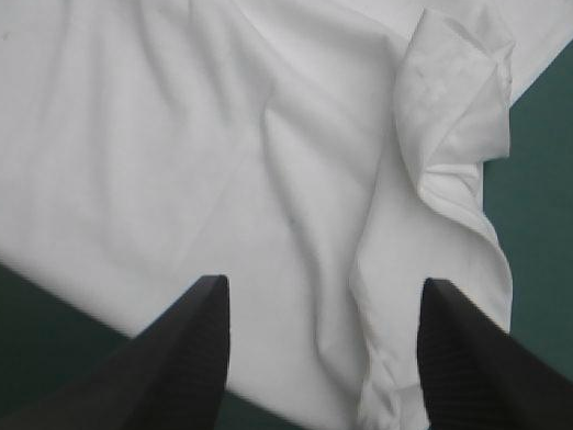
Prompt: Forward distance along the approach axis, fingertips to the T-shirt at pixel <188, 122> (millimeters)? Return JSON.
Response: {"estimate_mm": 187}

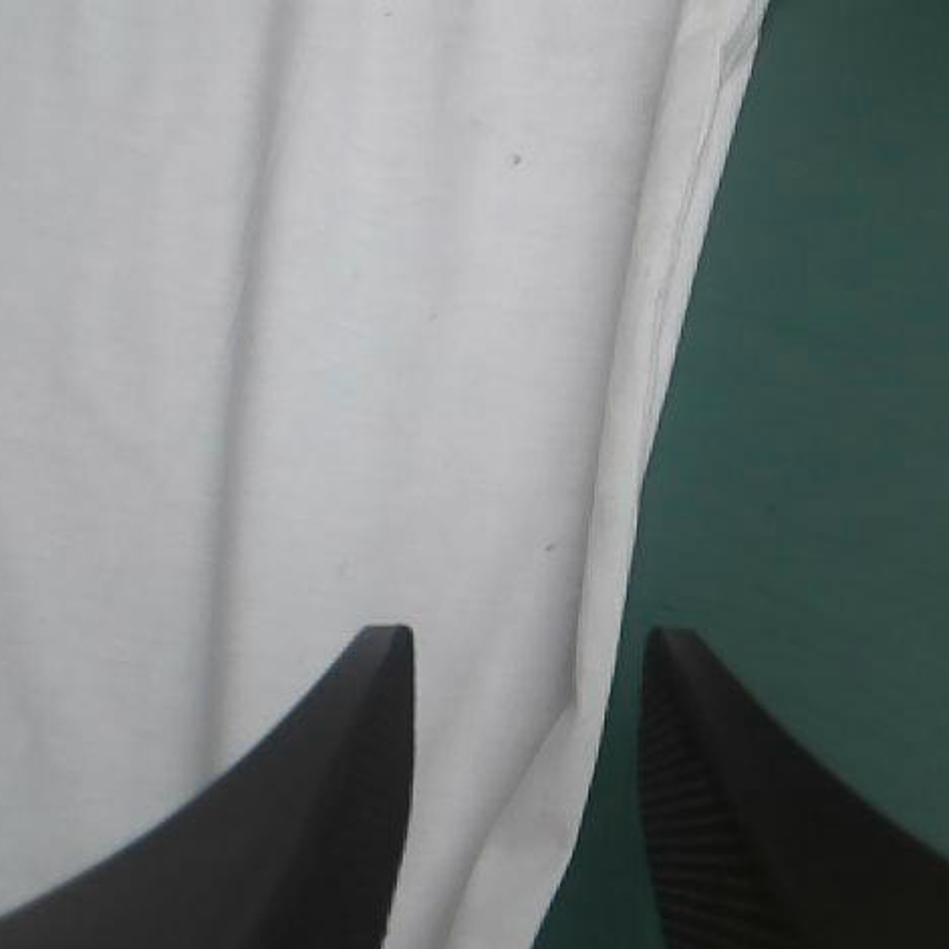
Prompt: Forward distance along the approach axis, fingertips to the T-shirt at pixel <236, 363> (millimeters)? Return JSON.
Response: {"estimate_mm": 161}

